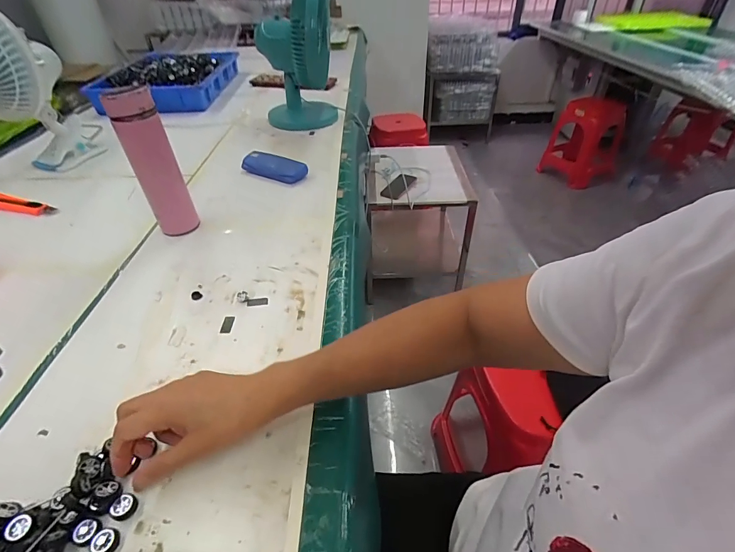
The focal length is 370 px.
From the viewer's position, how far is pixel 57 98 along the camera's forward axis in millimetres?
2004

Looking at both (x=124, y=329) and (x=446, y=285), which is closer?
(x=124, y=329)

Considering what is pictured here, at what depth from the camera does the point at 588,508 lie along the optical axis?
205mm

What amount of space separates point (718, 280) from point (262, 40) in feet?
3.466

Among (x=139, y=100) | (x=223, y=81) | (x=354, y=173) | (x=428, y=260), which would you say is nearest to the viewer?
(x=139, y=100)

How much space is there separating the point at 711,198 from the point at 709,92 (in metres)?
1.751

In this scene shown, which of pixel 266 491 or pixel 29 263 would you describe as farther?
pixel 29 263

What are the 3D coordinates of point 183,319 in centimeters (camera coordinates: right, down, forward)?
(-24.1, 5.7, 49.0)

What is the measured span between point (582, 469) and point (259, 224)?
0.585 m

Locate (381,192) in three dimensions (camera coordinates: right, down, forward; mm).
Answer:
(49, -290, 1301)

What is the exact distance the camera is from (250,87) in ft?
4.189

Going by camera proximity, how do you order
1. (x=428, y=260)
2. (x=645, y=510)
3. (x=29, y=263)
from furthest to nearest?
1. (x=428, y=260)
2. (x=29, y=263)
3. (x=645, y=510)

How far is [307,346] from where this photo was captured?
0.463 metres

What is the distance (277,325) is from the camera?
478 mm

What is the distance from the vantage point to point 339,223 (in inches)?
25.88

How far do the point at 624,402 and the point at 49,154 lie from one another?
1.129m

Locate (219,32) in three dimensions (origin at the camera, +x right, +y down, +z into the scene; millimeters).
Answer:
(-819, -1347, 2064)

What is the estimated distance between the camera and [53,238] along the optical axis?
2.105 feet

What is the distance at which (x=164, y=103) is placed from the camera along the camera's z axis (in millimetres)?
1137

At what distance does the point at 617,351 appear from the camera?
9.15 inches

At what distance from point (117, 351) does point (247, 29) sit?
206.5 cm

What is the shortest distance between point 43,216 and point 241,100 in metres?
0.687

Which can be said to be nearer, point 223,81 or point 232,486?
point 232,486
